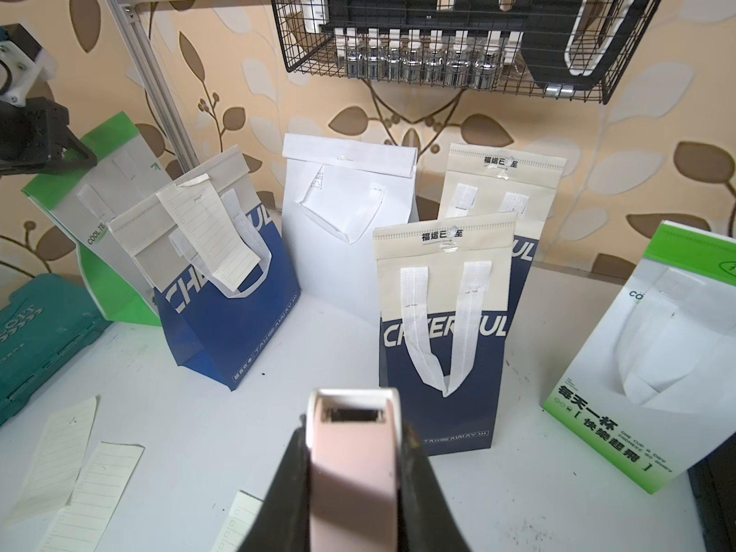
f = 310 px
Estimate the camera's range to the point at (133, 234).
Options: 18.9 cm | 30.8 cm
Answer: 30.8 cm
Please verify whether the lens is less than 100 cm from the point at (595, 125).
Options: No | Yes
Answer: Yes
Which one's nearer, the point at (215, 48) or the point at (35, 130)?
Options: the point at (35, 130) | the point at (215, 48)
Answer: the point at (35, 130)
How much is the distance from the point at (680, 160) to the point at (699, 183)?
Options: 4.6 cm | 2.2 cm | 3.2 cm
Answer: 4.6 cm
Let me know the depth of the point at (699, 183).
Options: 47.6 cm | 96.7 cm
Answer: 47.6 cm
